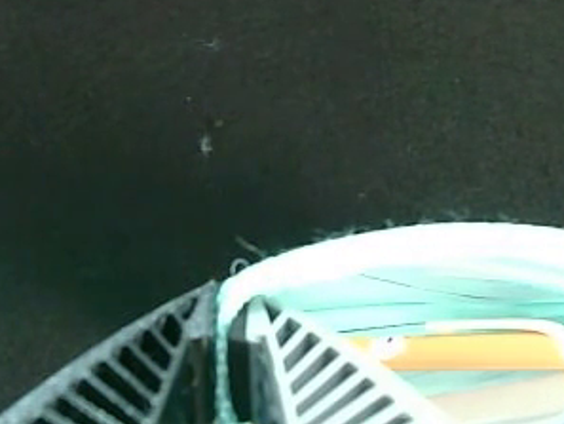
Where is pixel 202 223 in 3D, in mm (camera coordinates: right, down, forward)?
(-28, 4, 306)

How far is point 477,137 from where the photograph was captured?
31.9cm

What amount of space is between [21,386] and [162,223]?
0.071 m

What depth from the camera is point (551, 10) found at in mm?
326

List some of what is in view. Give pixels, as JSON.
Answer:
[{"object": "orange pen", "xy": [494, 348]}]

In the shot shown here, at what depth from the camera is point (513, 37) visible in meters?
0.324

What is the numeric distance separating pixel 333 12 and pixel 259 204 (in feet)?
0.253

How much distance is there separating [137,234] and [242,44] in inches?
3.09

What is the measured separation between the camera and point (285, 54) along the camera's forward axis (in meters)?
0.315

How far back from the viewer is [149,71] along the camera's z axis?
1.014 feet

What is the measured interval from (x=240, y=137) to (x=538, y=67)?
116 mm

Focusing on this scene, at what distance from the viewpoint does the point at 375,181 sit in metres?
0.313

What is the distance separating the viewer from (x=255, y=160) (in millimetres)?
310

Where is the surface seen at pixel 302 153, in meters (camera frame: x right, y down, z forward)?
(0.008, -0.021, 0.311)

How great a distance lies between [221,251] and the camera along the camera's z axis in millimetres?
306
